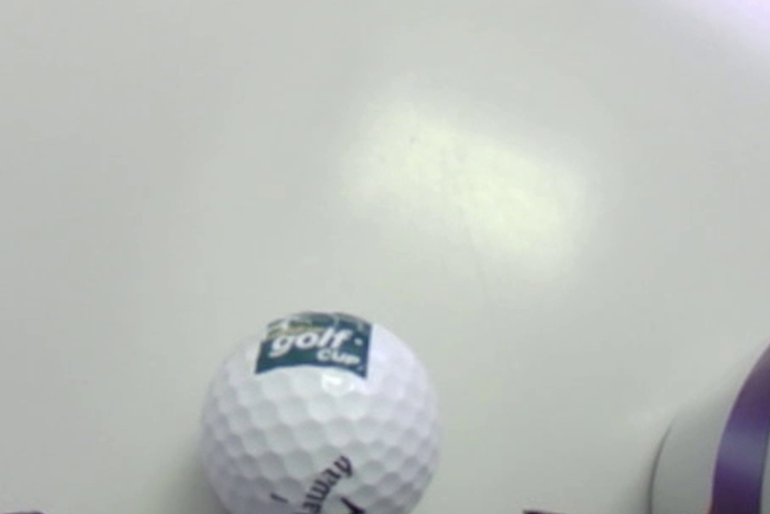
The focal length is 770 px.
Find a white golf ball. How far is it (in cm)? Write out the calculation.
Position in the image: (323, 411)
Edges: (227, 508), (416, 357)
Apparent span = sqrt((416 - 227)**2 + (508 - 357)**2) = 242 px
True span ~ 4.0 cm
Depth = focal length * true span / apparent span = 770 * 4.0 / 242 = 12.7 cm
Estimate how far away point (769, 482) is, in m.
0.107
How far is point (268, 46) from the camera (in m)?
0.194
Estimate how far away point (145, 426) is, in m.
0.161
